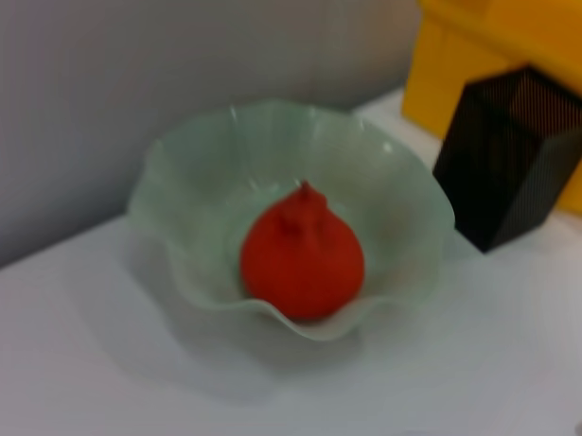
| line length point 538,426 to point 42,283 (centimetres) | 32.6 |
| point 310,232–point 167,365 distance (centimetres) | 12.0 |
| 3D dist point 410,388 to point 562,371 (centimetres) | 10.5 |
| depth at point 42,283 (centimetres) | 38.3 |
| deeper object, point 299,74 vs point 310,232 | point 299,74 |
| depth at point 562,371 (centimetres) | 38.2 |
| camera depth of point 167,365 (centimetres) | 35.1 |
